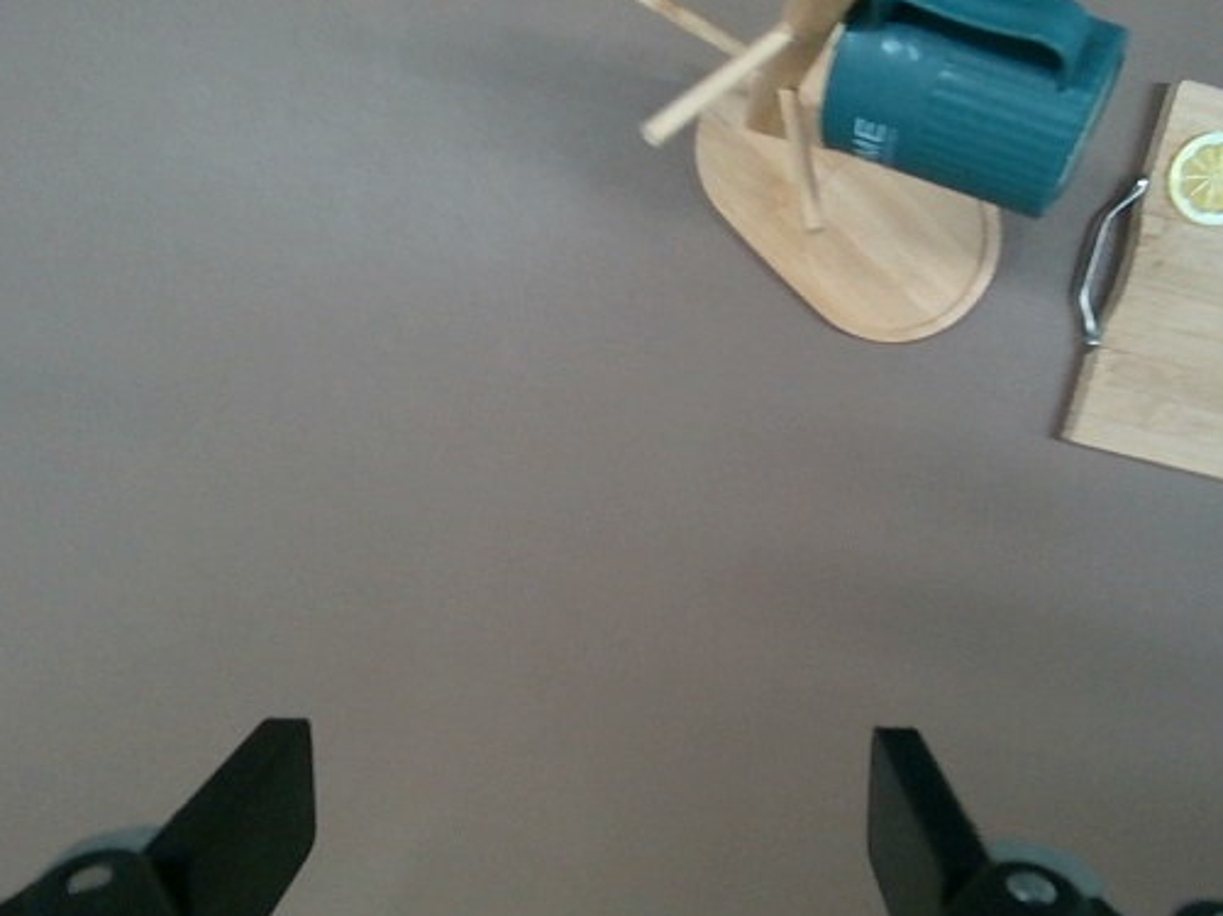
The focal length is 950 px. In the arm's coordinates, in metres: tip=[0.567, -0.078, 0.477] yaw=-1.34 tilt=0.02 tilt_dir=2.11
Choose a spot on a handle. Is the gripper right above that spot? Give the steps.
Handle: at (1043, 20)
Spot straight below the gripper: (650, 448)
Gap right in the picture ~ 0.147 m
Gap up in the picture ~ 0.184 m
Picture right, in the arm's axes = (cos(yaw), sin(yaw)) = (cos(-1.34), sin(-1.34)) = (0.229, -0.973)
Picture up, in the arm's axes = (-sin(yaw), cos(yaw)) = (0.973, 0.229)
Move = gap right * picture right + gap up * picture up = 0.147 * (0.229, -0.973) + 0.184 * (0.973, 0.229) = (0.213, -0.101) m
New position = tip + move = (0.567, -0.078) + (0.213, -0.101) = (0.780, -0.179) m
Distance to move = sqrt(0.213**2 + (-0.101)**2) = 0.236 m
Lined up (within 0.02 m)? 0.236 >= 0.02, so no
